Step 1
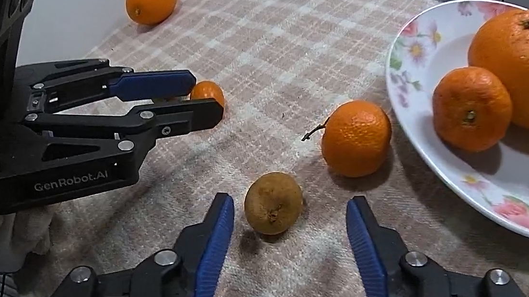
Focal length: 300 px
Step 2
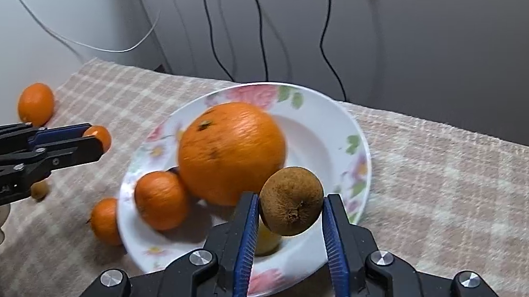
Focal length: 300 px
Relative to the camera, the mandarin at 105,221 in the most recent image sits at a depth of 17 cm.
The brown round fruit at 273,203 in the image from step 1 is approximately 3 cm in width.
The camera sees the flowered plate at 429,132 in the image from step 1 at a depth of 13 cm.
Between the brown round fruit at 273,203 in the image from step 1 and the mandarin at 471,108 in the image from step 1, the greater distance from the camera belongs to the brown round fruit.
